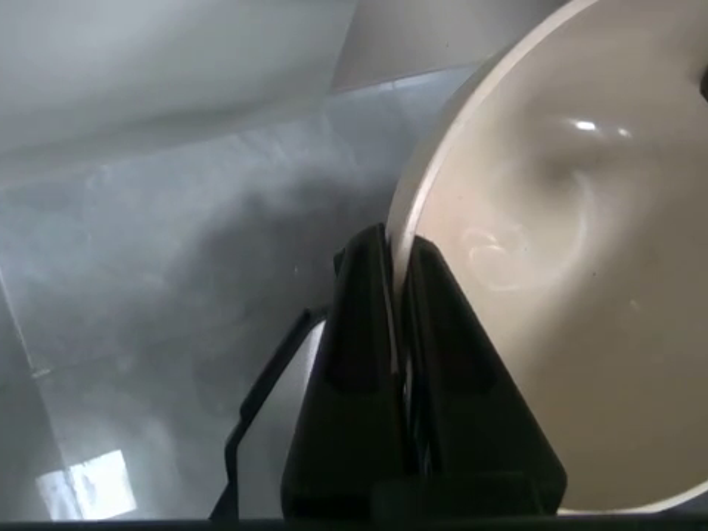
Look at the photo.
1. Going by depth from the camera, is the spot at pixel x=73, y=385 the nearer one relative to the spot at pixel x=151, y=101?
no
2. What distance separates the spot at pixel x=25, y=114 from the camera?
Close to 0.345 metres.
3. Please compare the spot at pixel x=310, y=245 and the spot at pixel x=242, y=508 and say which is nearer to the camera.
The spot at pixel x=242, y=508 is closer.
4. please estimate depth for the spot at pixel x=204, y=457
0.660 metres from the camera.
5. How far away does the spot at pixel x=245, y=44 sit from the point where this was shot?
0.324 metres, roughly.
